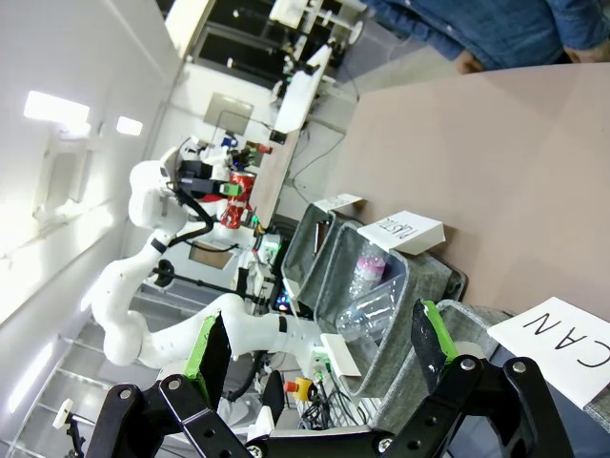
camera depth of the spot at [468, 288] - 42.7 centimeters
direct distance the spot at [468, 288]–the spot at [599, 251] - 20.5 centimeters
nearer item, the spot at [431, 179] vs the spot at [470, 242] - The spot at [470, 242]
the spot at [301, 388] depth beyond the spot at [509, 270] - 69.5 centimeters
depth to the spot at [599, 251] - 23.8 centimeters
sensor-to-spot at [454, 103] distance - 54.1 centimeters
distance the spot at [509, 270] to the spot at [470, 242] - 8.8 centimeters
